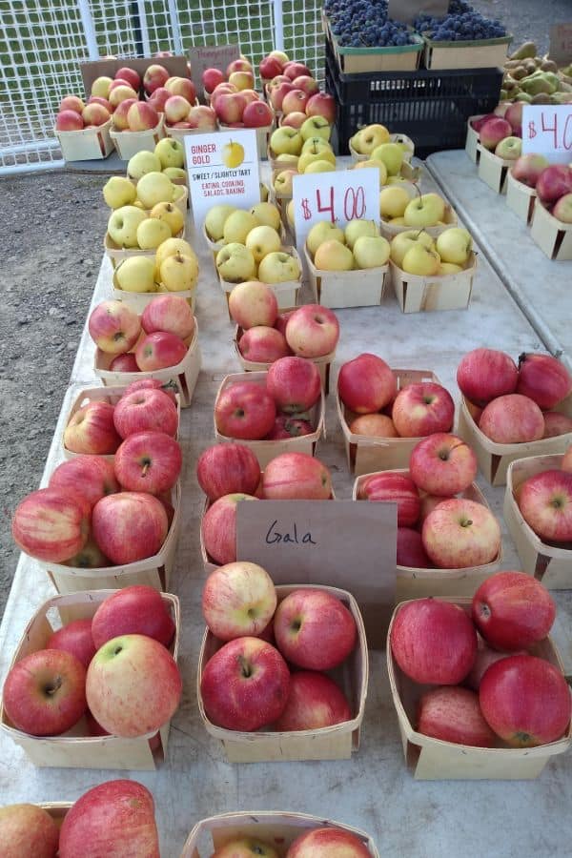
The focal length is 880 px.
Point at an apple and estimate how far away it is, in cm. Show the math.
Pixel: (245, 684)
Opposite edges: (224, 726), (266, 642)
Span in the image = sqrt((266 - 224)^2 + (726 - 642)^2) = 94 px
Actual span ≈ 7.7 cm
Distance = focal length * actual span / span in the image = 880 * 7.7 / 94 = 72.1 cm
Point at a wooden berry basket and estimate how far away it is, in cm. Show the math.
Pixel: (299, 739)
Opposite edges: (229, 762), (366, 649)
Span in the image = sqrt((366 - 229)^2 + (762 - 649)^2) = 178 px
Actual span ≈ 15.0 cm
Distance = focal length * actual span / span in the image = 880 * 15.0 / 178 = 74.2 cm
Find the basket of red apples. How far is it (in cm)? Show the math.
Pixel: (281, 667)
Opposite edges: (237, 561), (317, 759)
Span in the image = sqrt((317 - 237)^2 + (759 - 561)^2) = 214 px
Actual span ≈ 18.2 cm
Distance = focal length * actual span / span in the image = 880 * 18.2 / 214 = 74.8 cm
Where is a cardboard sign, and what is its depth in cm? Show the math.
Pixel: (326, 550)
Opposite edges: (236, 510), (395, 579)
Span in the image = sqrt((395 - 236)^2 + (579 - 510)^2) = 173 px
Actual span ≈ 15.7 cm
Distance = focal length * actual span / span in the image = 880 * 15.7 / 173 = 79.9 cm
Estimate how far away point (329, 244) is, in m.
1.291
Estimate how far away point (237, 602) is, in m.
0.752
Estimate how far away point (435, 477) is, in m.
0.877
